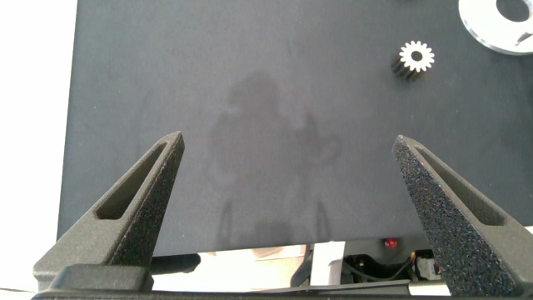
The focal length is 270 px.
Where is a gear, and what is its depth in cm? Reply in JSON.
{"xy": [413, 61], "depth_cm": 33.0}
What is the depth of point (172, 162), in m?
0.11
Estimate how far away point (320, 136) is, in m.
0.34
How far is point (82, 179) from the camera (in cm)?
32.7
